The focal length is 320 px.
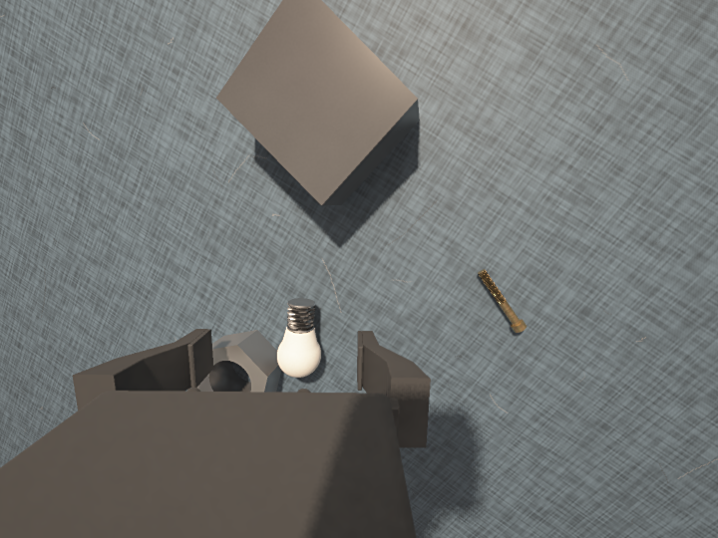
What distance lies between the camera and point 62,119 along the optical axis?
0.180m

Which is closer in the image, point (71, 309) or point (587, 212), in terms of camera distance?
point (587, 212)

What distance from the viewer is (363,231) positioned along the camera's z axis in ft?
0.519

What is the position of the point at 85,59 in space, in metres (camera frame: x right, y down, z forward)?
(-0.144, -0.111, 0.170)

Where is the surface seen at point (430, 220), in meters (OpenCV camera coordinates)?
(0.033, -0.023, 0.151)

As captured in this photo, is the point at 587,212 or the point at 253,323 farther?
the point at 253,323

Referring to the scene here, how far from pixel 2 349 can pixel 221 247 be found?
0.196m

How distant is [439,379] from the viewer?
0.543 ft

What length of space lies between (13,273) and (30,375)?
0.074 meters

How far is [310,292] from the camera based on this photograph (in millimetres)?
170

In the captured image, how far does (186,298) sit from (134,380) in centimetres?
7.9

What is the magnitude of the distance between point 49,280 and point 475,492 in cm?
28.6

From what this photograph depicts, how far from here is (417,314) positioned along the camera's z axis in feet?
0.528

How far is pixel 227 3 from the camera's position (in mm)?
150

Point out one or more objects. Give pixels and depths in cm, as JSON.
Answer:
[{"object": "nut", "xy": [247, 356], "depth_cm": 16.2}, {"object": "bulb", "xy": [299, 340], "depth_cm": 15.6}, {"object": "bolt", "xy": [503, 303], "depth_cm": 14.7}, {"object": "block", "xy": [319, 100], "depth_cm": 12.0}]

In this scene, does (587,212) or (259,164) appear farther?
(259,164)

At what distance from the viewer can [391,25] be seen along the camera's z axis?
138 mm

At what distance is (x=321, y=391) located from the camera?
18.1 centimetres
